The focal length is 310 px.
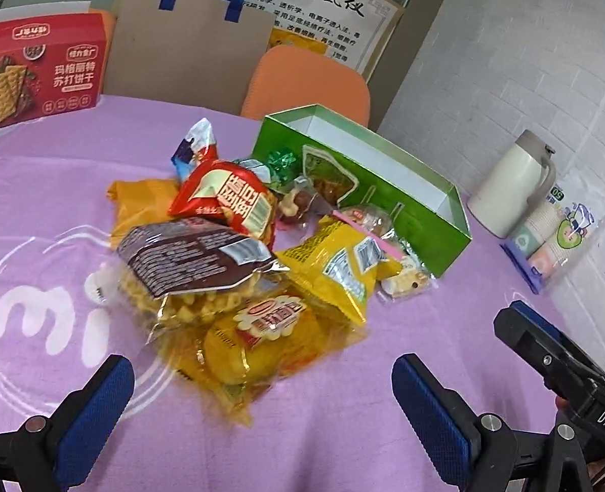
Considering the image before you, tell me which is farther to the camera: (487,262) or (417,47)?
(417,47)

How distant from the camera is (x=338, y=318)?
208 millimetres

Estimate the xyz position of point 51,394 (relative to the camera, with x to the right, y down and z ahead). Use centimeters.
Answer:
(-12.8, 7.7, 10.9)

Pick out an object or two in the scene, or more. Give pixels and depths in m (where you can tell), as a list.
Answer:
- red cracker box (27, 68)
- yellow bag (338, 261): 0.229 m
- dark brown bag (192, 258): 0.160 m
- white thermos (511, 185): 0.577 m
- orange-yellow pack (263, 342): 0.151 m
- red bag (230, 202): 0.226 m

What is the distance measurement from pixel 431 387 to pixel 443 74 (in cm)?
114.2

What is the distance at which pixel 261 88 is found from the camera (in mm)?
700

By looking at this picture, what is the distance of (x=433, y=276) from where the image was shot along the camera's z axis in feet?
1.172

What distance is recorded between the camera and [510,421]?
231mm

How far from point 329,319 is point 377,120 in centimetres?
119.7

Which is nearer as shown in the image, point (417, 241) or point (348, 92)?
point (417, 241)

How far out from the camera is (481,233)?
1.966 ft

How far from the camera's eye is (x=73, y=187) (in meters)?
0.224

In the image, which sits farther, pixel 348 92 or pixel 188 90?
pixel 348 92

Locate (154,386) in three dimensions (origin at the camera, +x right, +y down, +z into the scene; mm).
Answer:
(-79, 76, 143)

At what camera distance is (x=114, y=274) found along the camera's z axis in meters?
0.183

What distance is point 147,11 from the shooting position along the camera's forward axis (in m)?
0.549

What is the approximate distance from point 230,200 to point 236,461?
0.176m

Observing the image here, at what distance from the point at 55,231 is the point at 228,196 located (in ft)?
0.459
